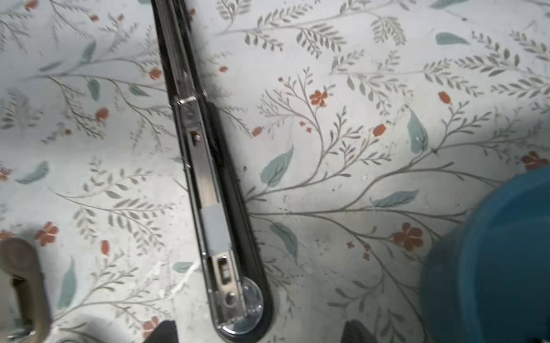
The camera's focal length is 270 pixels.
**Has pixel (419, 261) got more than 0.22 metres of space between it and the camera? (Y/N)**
N

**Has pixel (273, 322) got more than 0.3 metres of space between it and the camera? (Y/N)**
N

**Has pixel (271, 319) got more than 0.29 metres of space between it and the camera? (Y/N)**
N

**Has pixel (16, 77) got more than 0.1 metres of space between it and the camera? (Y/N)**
Y

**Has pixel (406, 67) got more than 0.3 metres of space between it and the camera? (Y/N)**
N

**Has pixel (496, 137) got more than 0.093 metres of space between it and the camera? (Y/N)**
Y

